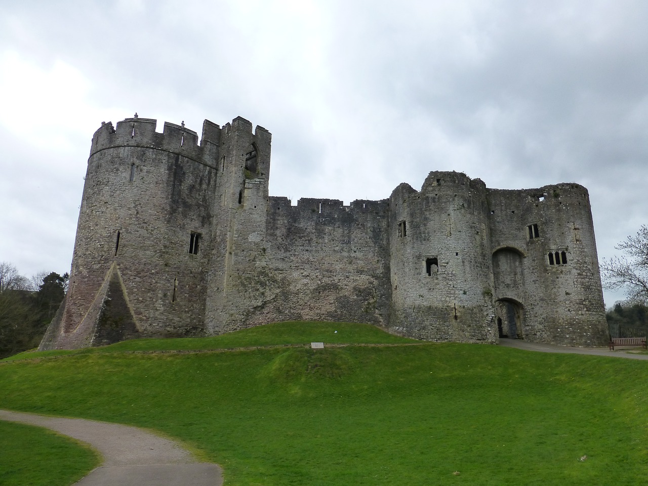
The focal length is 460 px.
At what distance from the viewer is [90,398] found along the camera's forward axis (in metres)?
20.6

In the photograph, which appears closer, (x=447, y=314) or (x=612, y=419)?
(x=612, y=419)

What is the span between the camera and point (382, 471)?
11586 millimetres

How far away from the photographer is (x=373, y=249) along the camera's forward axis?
3641 cm

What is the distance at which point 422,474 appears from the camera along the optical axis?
11148mm

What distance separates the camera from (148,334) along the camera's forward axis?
101ft

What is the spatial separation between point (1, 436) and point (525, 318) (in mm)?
31191

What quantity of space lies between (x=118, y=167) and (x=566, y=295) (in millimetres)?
32969

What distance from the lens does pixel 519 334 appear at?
35344mm

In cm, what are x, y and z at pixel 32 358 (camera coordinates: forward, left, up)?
(2556, 1622, -640)

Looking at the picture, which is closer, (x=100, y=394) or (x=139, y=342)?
(x=100, y=394)

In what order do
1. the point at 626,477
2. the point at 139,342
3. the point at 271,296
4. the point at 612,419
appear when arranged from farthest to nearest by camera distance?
the point at 271,296
the point at 139,342
the point at 612,419
the point at 626,477

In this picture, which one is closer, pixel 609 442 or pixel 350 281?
pixel 609 442

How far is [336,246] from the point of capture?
36219 millimetres

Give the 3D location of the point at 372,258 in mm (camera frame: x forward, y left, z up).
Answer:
(36219, -3848, -1256)

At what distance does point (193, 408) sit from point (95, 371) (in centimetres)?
712

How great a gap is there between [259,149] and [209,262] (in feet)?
34.1

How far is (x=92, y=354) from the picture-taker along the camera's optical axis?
1003 inches

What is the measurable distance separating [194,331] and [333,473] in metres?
23.9

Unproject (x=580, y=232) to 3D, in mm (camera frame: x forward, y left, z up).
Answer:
(32375, -18087, 766)

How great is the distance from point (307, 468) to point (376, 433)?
400 cm

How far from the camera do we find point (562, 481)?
1015 centimetres

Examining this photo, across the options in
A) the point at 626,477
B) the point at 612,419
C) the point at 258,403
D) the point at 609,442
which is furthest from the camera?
the point at 258,403
